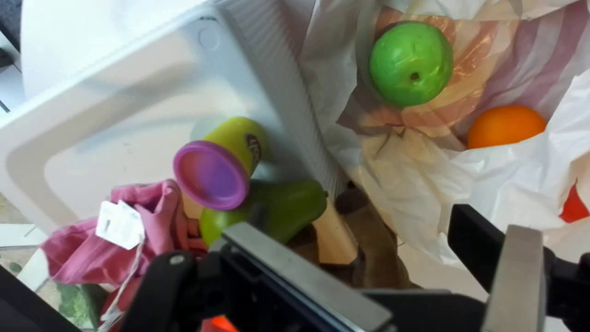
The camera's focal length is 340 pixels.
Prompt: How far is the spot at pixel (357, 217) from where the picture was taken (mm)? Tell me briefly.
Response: Approximately 273 millimeters.

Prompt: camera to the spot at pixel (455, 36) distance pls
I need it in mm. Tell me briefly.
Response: Estimated at 348 millimeters.

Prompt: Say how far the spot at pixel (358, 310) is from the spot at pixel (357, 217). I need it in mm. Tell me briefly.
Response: Around 201 millimeters.

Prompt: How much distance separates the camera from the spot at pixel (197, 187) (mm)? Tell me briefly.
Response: 224 millimeters or so.

